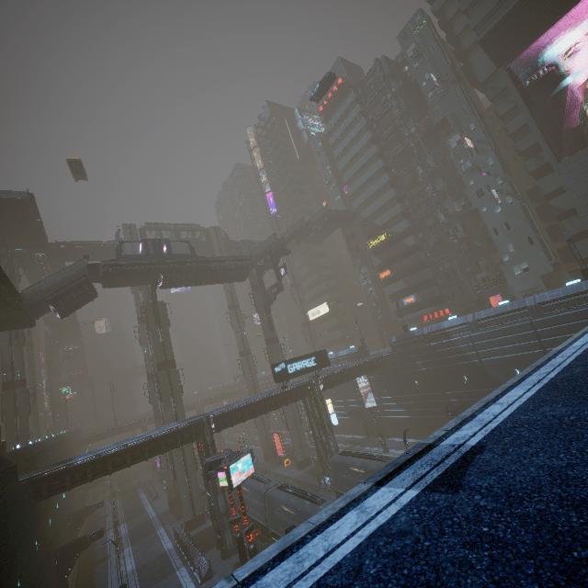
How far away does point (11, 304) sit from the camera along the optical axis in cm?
2667

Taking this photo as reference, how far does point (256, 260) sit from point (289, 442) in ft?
124

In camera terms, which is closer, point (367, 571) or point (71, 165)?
point (367, 571)

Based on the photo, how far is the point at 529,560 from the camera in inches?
108

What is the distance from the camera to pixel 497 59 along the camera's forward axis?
1447 inches

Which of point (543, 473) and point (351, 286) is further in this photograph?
point (351, 286)

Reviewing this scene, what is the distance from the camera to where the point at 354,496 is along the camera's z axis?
15.8ft

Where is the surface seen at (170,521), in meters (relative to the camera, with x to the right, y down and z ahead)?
(-15.68, 28.86, 37.31)

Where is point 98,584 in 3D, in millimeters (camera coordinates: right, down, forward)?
(-18407, 27416, 27719)

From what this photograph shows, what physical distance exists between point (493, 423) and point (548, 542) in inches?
146

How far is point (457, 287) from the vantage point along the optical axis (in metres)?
45.8

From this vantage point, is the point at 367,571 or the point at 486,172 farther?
the point at 486,172

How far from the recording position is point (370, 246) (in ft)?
180

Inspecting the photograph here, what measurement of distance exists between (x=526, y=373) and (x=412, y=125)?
51.7 meters

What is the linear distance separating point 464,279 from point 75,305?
49.6 m

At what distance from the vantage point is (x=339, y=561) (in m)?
3.47

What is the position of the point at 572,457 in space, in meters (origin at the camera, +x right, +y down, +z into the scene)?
(3.95, 2.31, 4.17)

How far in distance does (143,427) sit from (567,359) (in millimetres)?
82468

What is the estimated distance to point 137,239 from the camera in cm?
5122

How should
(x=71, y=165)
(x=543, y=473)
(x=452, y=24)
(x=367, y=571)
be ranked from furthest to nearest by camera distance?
(x=452, y=24) > (x=71, y=165) > (x=543, y=473) > (x=367, y=571)

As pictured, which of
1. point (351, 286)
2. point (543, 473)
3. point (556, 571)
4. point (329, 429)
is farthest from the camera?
point (351, 286)

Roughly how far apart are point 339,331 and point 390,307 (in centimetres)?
1710

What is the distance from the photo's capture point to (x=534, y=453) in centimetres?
456
